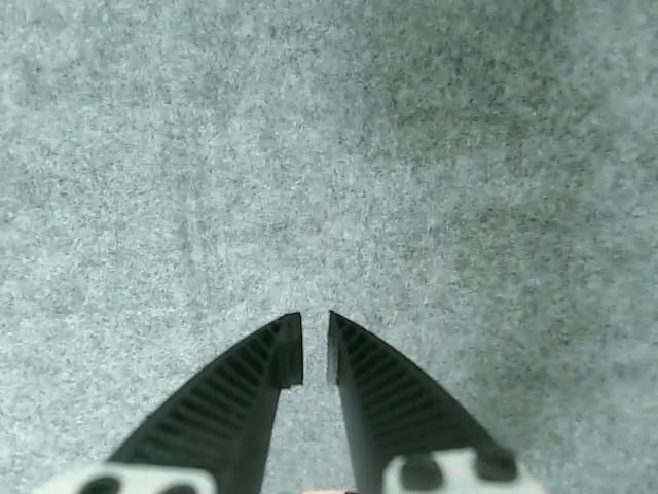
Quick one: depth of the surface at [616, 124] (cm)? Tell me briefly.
Estimated at 19.3 cm.
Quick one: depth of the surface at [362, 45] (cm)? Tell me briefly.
Estimated at 18.2 cm.
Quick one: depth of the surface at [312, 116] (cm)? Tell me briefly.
Estimated at 19.0 cm.
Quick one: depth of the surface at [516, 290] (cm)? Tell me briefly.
Estimated at 21.8 cm.
